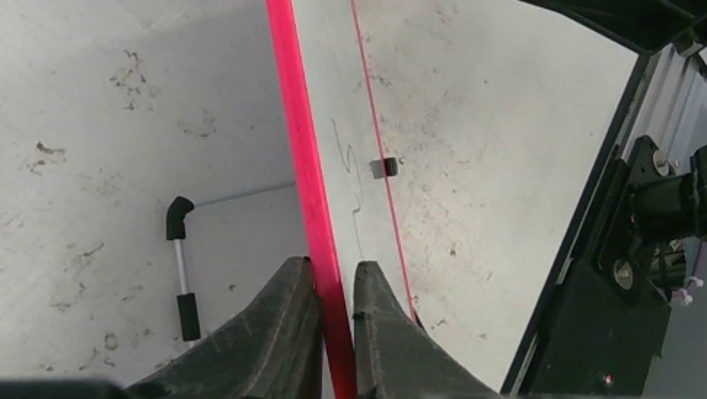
(1) Depth of pixel (646, 270) from the viewer?
a: 29.5 cm
b: 63.5 cm
Solution: b
(2) What depth would a depth sensor at the camera report for pixel (96, 53)?
a: 56.9 cm
b: 87.8 cm
c: 36.8 cm
Solution: c
(3) distance camera pixel (462, 293)
a: 251.5 cm
b: 84.7 cm
c: 49.1 cm
d: 145.9 cm
Solution: c
(4) Which of these two is further from the camera: pixel (496, 175), pixel (231, 325)?
a: pixel (496, 175)
b: pixel (231, 325)
Solution: a
(5) Pixel (559, 315) is how far from the camera?
a: 54.6 cm
b: 132.6 cm
c: 85.1 cm
Solution: a
(6) i need the depth for pixel (165, 125)
a: 23.9 cm
b: 38.3 cm
c: 97.9 cm
d: 61.2 cm
Solution: b
